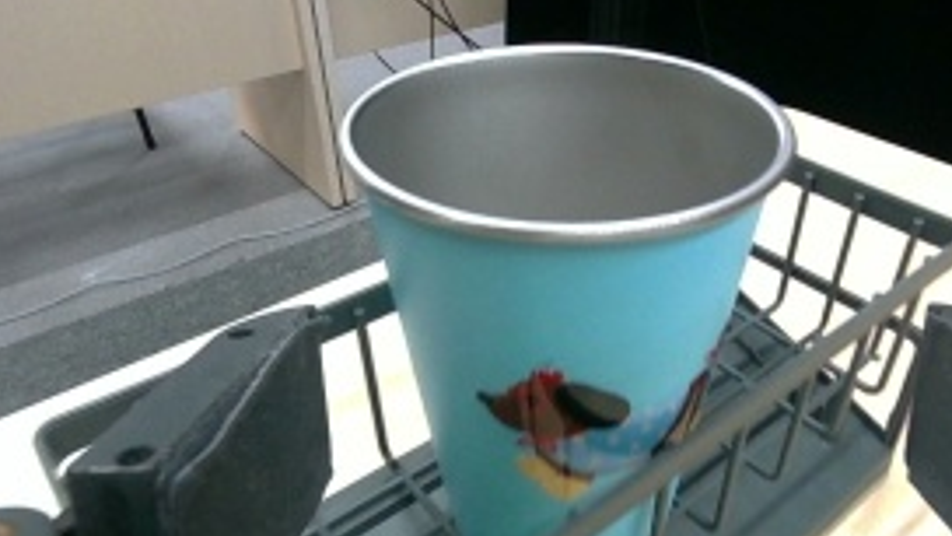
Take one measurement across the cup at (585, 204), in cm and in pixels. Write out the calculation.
Real size ≈ 9.6 cm
Opposite edges: (538, 48), (657, 444)
Apparent size = √((657 − 538)² + (444 − 48)²) = 413 px
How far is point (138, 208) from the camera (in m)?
1.718
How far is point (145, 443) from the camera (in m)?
0.066
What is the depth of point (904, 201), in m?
0.238
